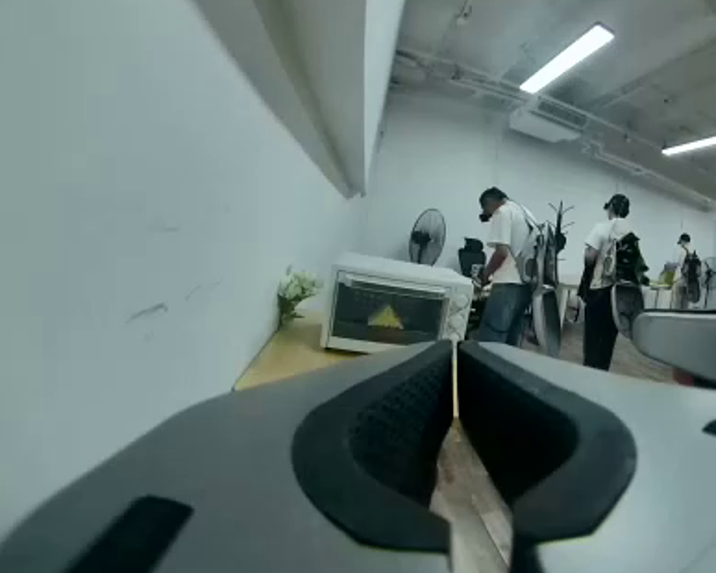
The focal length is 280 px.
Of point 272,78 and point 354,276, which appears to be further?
point 354,276

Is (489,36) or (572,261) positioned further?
(572,261)

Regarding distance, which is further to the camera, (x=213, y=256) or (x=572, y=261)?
(x=572, y=261)

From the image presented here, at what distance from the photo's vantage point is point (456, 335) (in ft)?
2.703

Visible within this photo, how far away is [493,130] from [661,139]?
293.5cm

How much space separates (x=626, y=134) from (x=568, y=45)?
2263mm

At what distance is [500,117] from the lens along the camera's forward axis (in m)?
3.136

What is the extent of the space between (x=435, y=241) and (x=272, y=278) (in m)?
2.884

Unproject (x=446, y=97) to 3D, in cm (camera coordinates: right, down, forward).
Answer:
(113.2, -265.4, 317.5)

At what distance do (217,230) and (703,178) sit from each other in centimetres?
699.1

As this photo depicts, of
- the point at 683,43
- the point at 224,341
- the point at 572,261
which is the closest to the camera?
the point at 224,341

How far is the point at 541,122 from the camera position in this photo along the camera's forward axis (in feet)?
8.712

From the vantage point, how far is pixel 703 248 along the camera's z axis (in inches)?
116.83

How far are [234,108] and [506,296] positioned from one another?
1860 millimetres

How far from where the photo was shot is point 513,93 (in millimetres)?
2532

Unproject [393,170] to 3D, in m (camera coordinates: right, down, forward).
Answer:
(0.414, -1.514, 3.468)

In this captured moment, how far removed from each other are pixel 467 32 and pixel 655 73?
2.212 metres

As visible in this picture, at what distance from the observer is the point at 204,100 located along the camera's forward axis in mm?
311

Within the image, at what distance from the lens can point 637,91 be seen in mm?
1621

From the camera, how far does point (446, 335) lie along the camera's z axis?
32.67 inches

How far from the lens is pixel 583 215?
3.237 m

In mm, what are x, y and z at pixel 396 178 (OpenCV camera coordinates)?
(468, -1415, 3483)

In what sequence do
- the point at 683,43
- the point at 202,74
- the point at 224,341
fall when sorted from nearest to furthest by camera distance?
1. the point at 202,74
2. the point at 224,341
3. the point at 683,43
